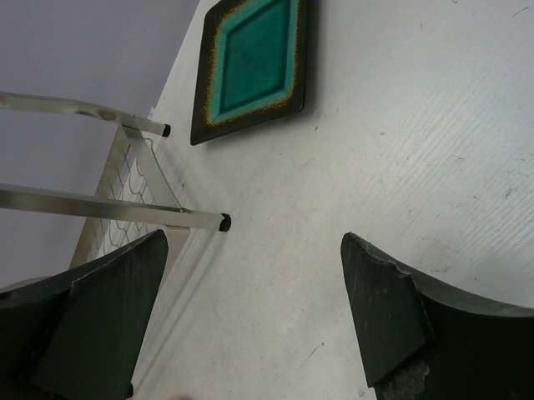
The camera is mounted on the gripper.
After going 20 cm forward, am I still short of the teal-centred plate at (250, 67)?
Yes
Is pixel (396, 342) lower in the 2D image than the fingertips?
Yes.
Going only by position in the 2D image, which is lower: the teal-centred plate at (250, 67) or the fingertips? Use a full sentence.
The fingertips are lower in the 2D image.
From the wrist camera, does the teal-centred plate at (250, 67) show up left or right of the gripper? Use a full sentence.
From the hand's current position, the teal-centred plate at (250, 67) is to the left.
